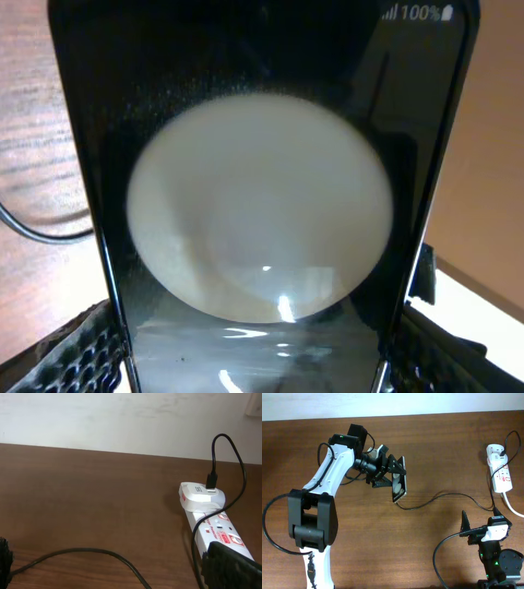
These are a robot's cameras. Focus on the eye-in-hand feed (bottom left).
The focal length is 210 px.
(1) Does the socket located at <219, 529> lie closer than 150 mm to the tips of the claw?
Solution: no
